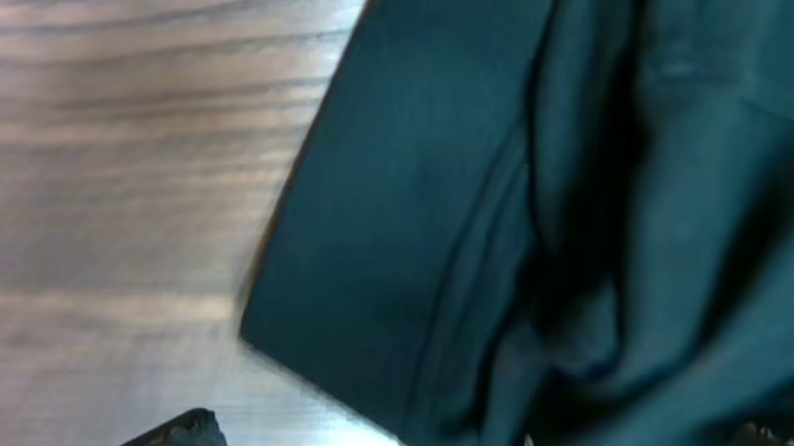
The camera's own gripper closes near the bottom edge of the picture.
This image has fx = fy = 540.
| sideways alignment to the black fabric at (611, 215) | right: 38 millimeters |
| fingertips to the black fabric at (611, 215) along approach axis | 69 millimeters |
